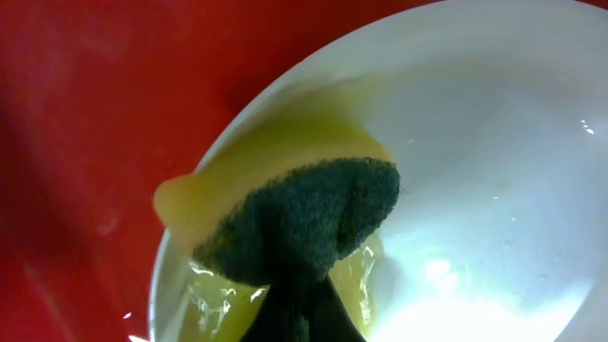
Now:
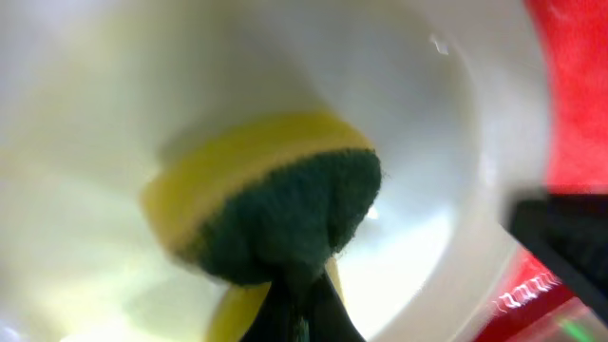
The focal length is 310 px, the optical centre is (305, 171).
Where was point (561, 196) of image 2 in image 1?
out of view
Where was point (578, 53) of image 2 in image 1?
out of view
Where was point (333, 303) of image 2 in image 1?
on the gripper
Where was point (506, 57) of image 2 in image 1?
out of view
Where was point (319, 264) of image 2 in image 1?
on the gripper
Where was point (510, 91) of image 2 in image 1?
out of view
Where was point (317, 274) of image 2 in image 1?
on the gripper
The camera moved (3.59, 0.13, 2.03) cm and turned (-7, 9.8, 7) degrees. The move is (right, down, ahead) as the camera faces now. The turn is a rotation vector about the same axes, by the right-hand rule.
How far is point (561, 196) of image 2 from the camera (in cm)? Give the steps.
Same point in image 1: out of view, so can't triangulate
Estimated depth ≈ 10.8 cm
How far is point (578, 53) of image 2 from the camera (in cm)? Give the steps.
Same point in image 1: out of view, so can't triangulate
Estimated depth ≈ 12.0 cm
